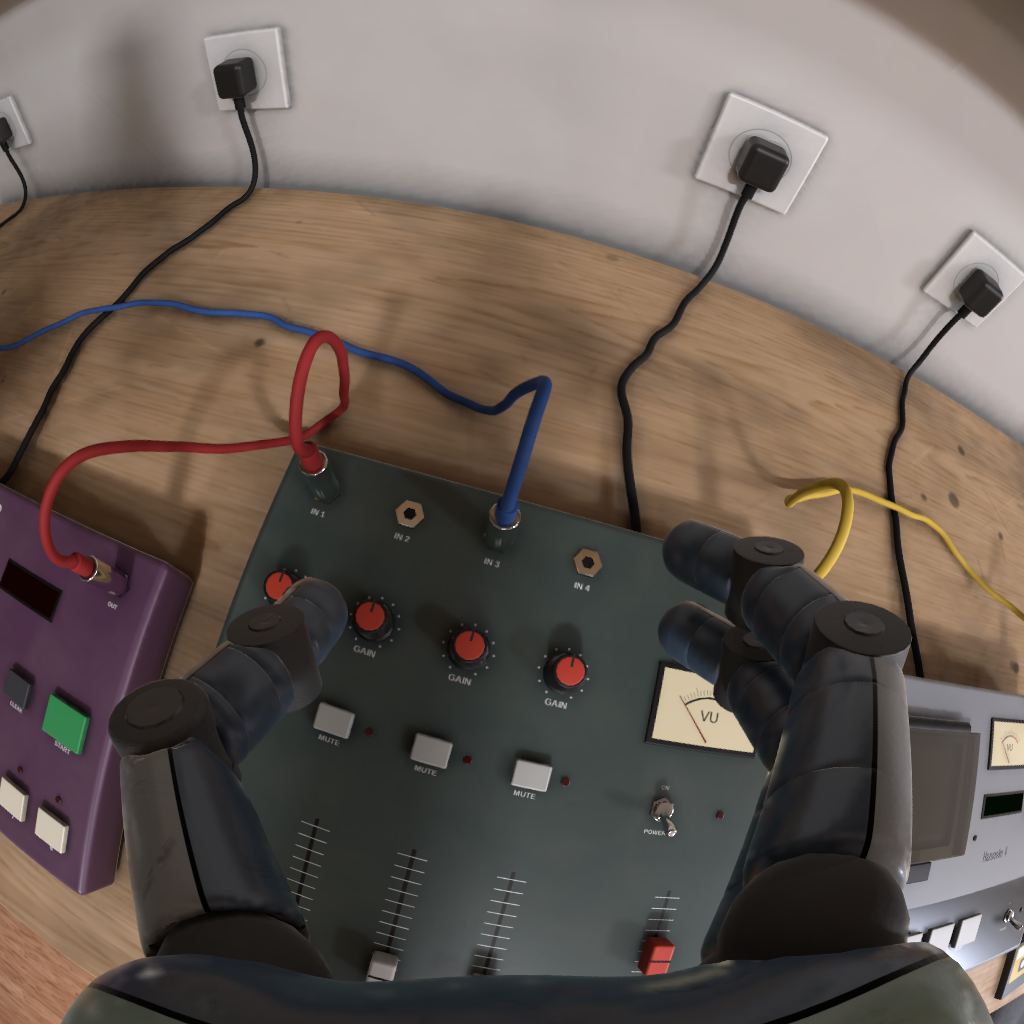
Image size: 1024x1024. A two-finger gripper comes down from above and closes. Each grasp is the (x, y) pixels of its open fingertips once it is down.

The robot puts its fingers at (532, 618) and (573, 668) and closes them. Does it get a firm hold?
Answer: No

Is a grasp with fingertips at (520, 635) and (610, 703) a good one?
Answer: Yes

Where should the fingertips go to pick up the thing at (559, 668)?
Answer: [[546, 633], [579, 712]]

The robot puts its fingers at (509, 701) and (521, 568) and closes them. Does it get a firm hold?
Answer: No

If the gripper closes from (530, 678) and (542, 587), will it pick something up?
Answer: No

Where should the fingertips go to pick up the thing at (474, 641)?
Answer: [[423, 643], [515, 658]]

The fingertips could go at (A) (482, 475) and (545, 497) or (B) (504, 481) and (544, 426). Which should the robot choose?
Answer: A

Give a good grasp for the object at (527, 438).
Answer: [[489, 447], [556, 468]]

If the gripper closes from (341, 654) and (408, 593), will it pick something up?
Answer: Yes

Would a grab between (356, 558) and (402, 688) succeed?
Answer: Yes

